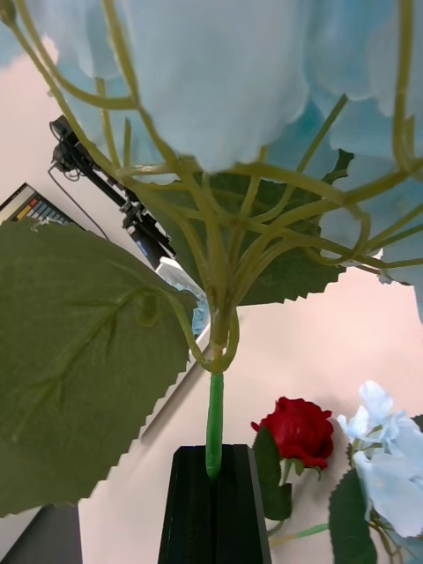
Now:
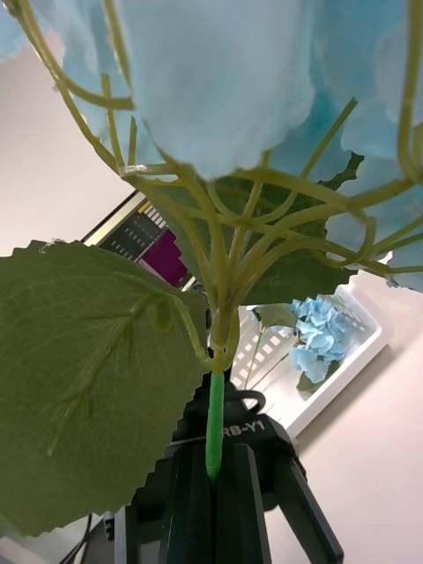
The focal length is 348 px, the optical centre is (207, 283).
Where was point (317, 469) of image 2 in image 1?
[185, 419]
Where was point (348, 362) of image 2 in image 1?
[203, 334]
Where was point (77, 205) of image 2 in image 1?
out of view
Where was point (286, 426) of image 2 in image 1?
hidden
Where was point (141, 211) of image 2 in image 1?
[21, 216]
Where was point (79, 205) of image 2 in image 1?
out of view
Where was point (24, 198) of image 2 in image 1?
out of view
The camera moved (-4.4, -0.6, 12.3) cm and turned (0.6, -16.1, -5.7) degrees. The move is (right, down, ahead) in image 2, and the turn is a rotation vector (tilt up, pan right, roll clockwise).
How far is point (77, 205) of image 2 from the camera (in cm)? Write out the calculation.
In image 1: out of view, so can't triangulate
Depth ≈ 219.1 cm
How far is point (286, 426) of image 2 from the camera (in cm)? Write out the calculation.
In image 1: hidden, so can't triangulate
Depth ≈ 51.4 cm
